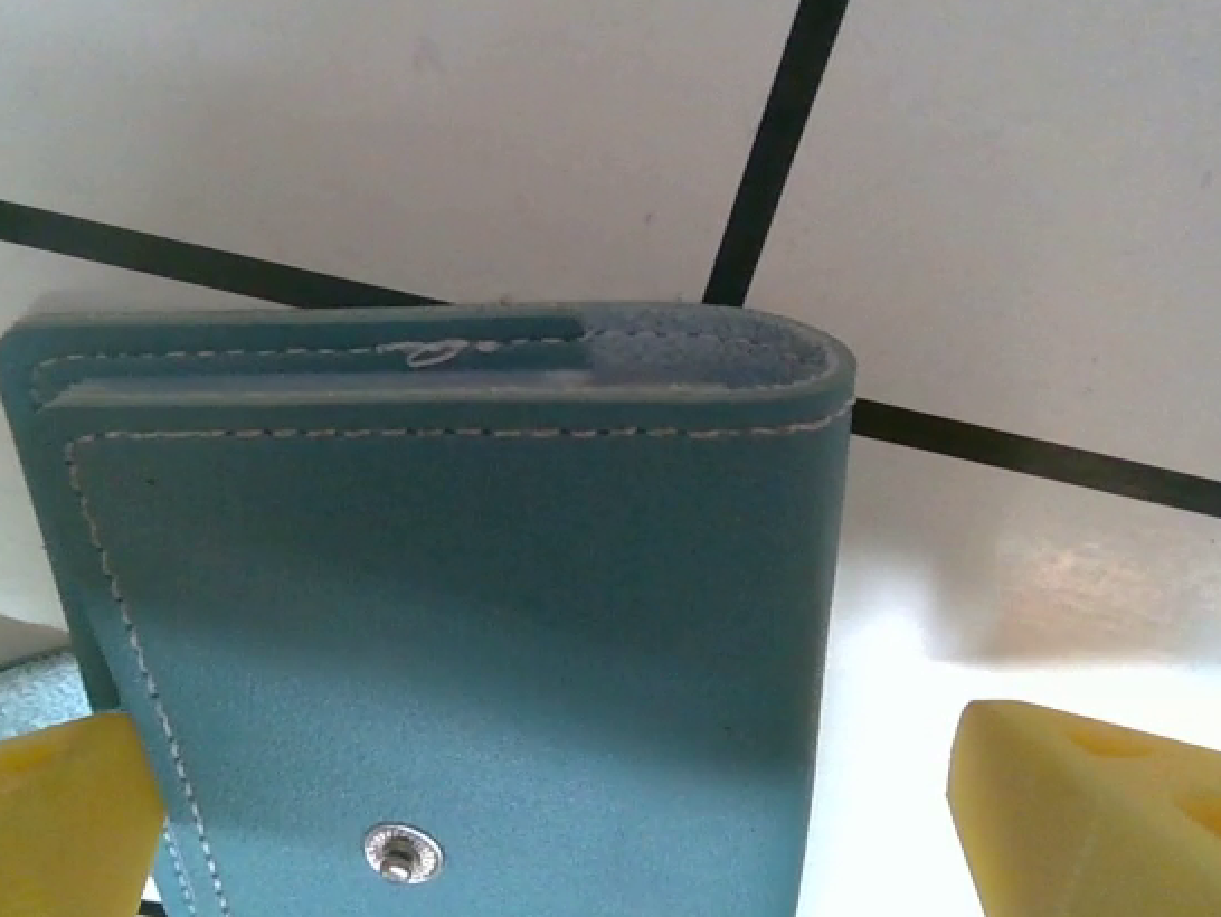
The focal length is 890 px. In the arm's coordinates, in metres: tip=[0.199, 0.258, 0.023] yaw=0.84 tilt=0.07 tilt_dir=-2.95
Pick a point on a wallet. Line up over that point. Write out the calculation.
Wallet: at (448, 596)
Going straight down, the gripper lands at: (553, 758)
Offset right in the picture ≈ -0.008 m
Offset up in the picture ≈ 0.025 m
Picture right, in the arm's axes = (cos(yaw), sin(yaw)) = (cos(0.84), sin(0.84)) = (0.667, 0.745)
Picture up, in the arm's axes = (-sin(yaw), cos(yaw)) = (-0.745, 0.667)
Move = offset right × picture right + offset up × picture up = -0.008 × (0.667, 0.745) + 0.025 × (-0.745, 0.667) = (-0.024, 0.011) m
New position = tip + move = (0.199, 0.258) + (-0.024, 0.011) = (0.175, 0.269) m
Distance to move = √((-0.024)² + 0.011²) = 0.026 m
Lined up before the move (within 0.02 m)? 0.026 ≥ 0.02, so no
